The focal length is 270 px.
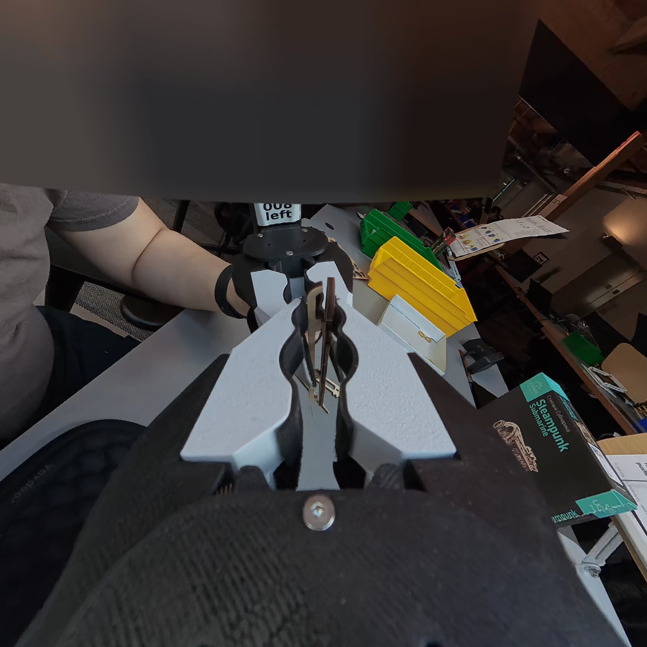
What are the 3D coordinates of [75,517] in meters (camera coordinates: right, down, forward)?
(-0.164, 0.128, 0.179)

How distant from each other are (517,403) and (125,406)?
1.755 feet

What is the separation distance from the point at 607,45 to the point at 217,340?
5878 millimetres

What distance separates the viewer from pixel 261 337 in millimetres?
103

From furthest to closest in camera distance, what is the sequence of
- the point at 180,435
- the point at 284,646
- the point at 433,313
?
the point at 433,313 > the point at 180,435 > the point at 284,646

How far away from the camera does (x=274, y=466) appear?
0.074m

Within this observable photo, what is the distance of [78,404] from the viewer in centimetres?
23.4

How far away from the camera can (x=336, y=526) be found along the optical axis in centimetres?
4.9

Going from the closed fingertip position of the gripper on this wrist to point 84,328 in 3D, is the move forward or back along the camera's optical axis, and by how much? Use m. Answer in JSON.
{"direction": "forward", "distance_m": 0.246}

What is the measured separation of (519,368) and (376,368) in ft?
9.375

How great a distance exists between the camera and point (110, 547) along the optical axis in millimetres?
49

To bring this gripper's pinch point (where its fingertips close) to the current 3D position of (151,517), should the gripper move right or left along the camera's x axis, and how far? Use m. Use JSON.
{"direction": "left", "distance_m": 0.032}

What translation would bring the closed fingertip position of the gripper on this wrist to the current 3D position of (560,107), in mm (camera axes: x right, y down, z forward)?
(3327, -3019, 3655)

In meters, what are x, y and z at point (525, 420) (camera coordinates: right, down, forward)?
(0.306, 0.147, 0.412)

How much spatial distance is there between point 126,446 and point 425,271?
2.758 ft

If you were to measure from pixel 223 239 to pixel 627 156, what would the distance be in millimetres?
5845

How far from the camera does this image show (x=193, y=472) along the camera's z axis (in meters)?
0.060

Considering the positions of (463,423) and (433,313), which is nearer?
(463,423)

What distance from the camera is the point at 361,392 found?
80 mm

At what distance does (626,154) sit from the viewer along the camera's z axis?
12.804 ft

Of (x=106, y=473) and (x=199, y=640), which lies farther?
(x=106, y=473)

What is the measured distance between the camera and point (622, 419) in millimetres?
1400

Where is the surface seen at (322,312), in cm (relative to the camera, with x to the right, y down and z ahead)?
(0.0, -0.5, 13.4)

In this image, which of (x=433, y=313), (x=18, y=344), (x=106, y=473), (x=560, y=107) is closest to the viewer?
(x=106, y=473)

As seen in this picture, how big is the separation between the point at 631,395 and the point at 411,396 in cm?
247.8

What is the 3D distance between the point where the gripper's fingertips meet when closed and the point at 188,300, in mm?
266

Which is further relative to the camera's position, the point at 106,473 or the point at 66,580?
the point at 106,473
